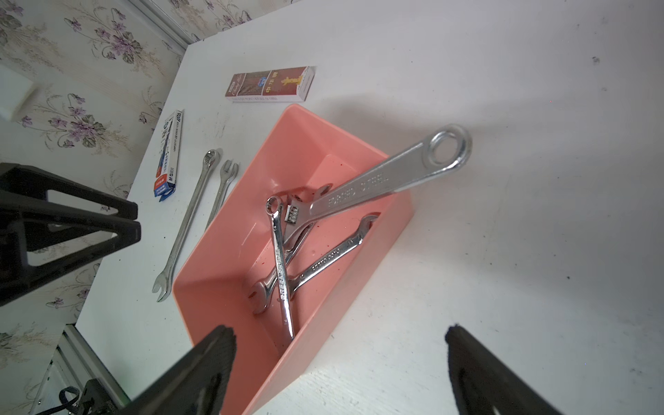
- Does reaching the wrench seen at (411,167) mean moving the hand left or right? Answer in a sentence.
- To center on the wrench seen at (411,167), the arm must translate right.
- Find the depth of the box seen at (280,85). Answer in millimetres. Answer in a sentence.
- Looking through the camera, the box seen at (280,85) is about 380 millimetres away.
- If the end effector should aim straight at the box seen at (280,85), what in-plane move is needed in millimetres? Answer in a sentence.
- Along its own axes, the gripper should go toward the box seen at (280,85) by 89 millimetres left and 83 millimetres up.
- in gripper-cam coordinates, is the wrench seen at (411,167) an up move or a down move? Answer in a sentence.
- To line up on the wrench seen at (411,167), the camera view shows the gripper should go up.
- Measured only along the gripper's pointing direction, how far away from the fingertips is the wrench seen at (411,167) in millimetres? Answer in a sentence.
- The forward offset of the wrench seen at (411,167) from the gripper's fingertips along the gripper's axis is 84 millimetres.
